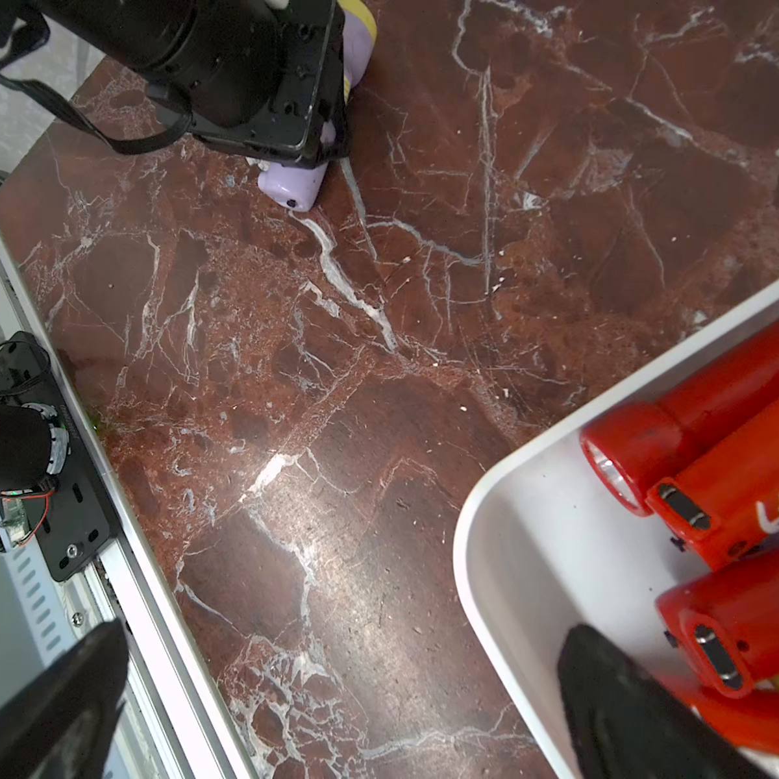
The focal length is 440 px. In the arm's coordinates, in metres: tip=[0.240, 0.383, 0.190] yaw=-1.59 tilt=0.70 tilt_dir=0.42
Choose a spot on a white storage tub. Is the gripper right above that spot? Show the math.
White storage tub: pixel (559, 561)
Where the gripper would land: (442, 530)
Gap right in the image ≈ 0.061 m
Gap up in the image ≈ -0.011 m
Image right, in the arm's axes = (cos(yaw), sin(yaw)) = (cos(-1.59), sin(-1.59)) = (-0.019, -1.000)
Image up, in the arm's axes = (-sin(yaw), cos(yaw)) = (1.000, -0.019)
Move = gap right * image right + gap up * image up = 0.061 * (-0.019, -1.000) + (-0.011) * (1.000, -0.019) = (-0.012, -0.061) m
New position = tip + move = (0.240, 0.383) + (-0.012, -0.061) = (0.228, 0.322) m
Length of the move = sqrt((-0.012)^2 + (-0.061)^2) = 0.062 m
Lined up (within 0.02 m)? 0.062 >= 0.02, so no
